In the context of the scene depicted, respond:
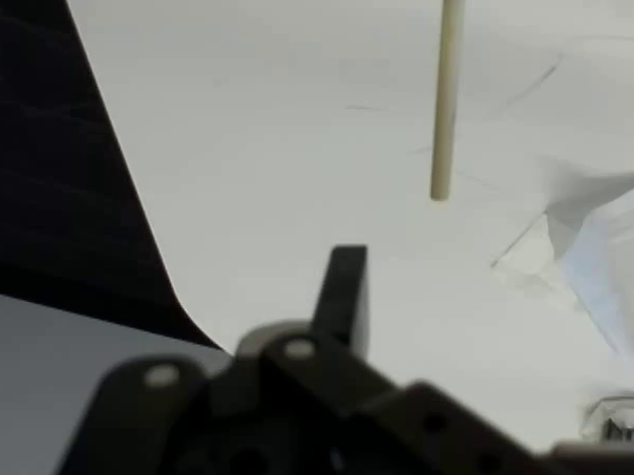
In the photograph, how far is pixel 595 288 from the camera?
0.328 m

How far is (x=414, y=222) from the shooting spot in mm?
388

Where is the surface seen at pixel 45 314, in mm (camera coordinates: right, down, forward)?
(-843, 237, 2607)

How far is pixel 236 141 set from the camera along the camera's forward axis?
0.373m

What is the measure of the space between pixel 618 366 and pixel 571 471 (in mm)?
401

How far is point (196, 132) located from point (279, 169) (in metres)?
0.043

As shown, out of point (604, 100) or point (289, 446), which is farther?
point (604, 100)

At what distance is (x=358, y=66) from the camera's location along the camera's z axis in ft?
1.010

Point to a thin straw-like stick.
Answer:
(453,18)

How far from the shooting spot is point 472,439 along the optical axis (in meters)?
0.089

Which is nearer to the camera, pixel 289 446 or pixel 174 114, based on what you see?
pixel 289 446

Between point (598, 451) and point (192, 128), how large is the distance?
0.305 meters

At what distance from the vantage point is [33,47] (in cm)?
164.3

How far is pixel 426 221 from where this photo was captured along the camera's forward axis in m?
0.384

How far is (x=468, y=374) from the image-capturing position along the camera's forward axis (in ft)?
1.697

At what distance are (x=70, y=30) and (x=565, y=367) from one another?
1350 millimetres

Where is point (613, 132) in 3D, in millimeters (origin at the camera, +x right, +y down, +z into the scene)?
(119, -42, 296)

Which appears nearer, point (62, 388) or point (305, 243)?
point (305, 243)
